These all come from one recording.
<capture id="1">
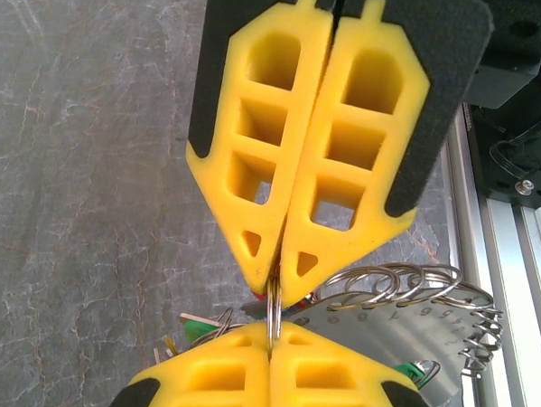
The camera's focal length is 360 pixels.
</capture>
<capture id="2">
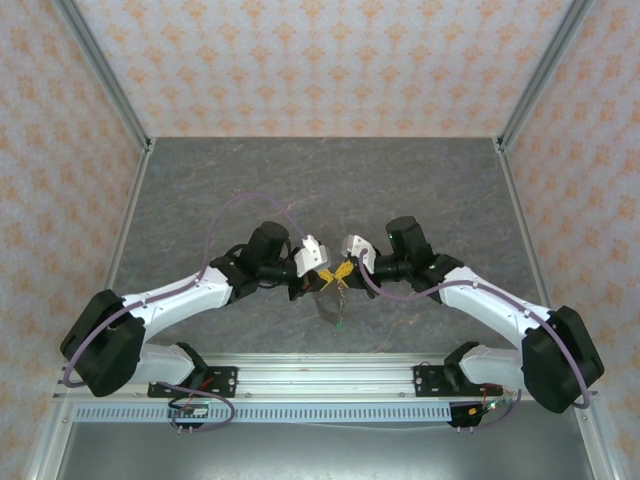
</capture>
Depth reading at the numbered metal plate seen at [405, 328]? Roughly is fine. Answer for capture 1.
5 in
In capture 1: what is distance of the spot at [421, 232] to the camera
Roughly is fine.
11 in
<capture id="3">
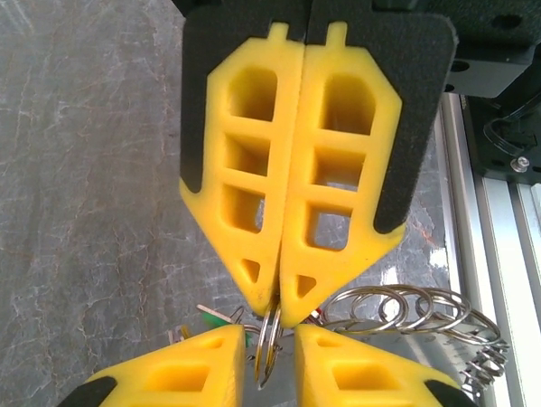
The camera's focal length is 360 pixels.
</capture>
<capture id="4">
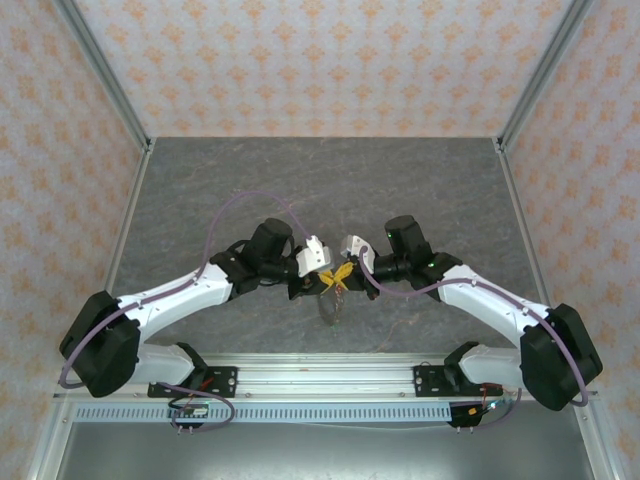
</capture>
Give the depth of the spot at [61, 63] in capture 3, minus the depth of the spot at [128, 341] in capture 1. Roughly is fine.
5 in
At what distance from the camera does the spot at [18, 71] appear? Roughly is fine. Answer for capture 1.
13 in
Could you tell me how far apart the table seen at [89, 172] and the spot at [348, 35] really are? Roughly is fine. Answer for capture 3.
10 in
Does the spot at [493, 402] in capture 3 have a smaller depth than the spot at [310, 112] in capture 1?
No
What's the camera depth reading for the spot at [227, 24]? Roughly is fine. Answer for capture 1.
3 in
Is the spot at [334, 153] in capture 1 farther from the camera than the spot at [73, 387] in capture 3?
No
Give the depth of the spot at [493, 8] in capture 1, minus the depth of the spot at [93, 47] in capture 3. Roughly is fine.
-10 in
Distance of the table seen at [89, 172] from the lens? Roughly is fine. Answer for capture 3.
11 in
